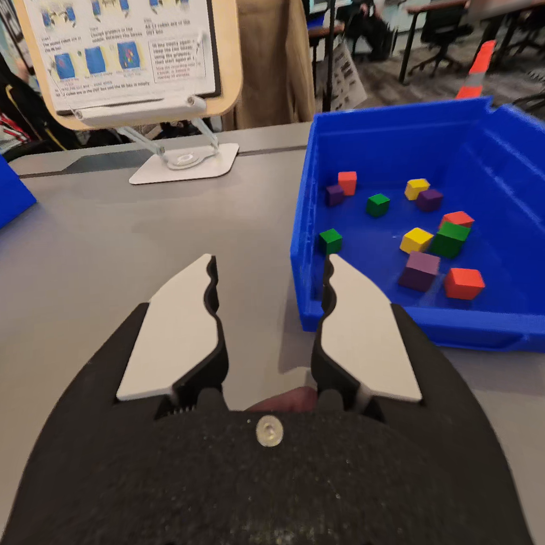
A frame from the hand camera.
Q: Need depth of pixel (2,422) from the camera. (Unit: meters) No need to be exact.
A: 0.20 m
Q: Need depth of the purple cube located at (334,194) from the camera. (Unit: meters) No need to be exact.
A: 0.33 m
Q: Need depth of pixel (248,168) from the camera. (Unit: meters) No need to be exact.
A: 0.47 m
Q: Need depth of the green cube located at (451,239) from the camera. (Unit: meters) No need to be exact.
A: 0.24 m
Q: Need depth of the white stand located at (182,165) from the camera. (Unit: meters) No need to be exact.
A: 0.50 m
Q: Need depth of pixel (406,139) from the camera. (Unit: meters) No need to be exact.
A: 0.32 m
